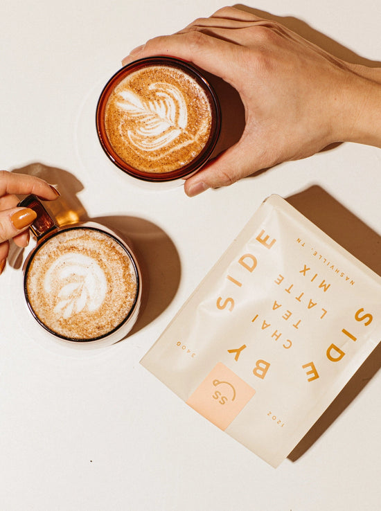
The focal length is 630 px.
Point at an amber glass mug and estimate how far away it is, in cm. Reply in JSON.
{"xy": [80, 280], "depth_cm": 45.6}
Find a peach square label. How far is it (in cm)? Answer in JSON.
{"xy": [221, 396], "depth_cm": 44.5}
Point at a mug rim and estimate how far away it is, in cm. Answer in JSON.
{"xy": [206, 147], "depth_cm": 43.4}
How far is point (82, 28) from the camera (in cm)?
48.9
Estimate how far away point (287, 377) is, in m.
0.443
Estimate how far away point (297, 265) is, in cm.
44.2
